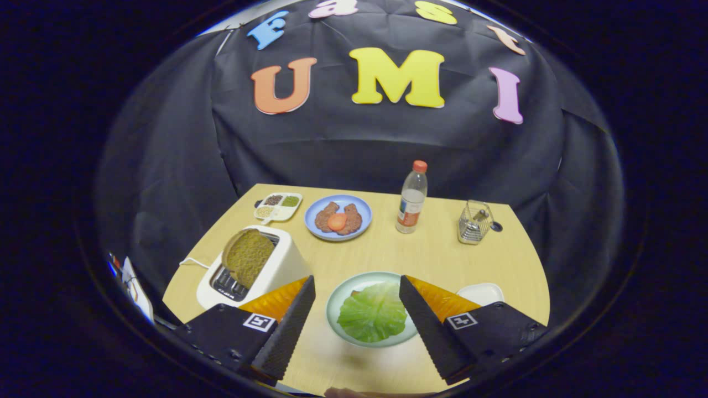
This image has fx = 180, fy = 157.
**The bottle near x=412, y=197 from the toaster near x=282, y=265, distance?**
approx. 325 mm

**Let me know the depth of the bottle near x=412, y=197.**
approx. 412 mm

**In this image, is the tomato slice near x=338, y=218 over 200 mm away from the camera? (yes/no)**
yes

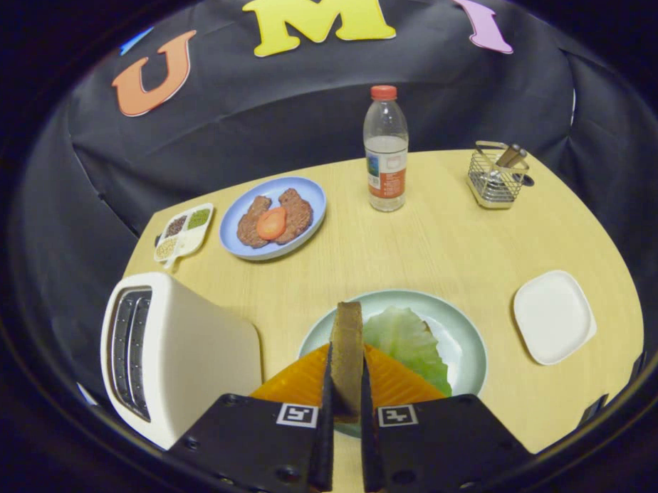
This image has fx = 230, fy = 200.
**The light wooden table near x=430, y=250 from point x=226, y=275, distance?**
approx. 320 mm

**Let me know the depth of the blue plate near x=309, y=192.**
approx. 416 mm

**In this image, is point x=183, y=130 over 240 mm away from the camera? (yes/no)**
yes

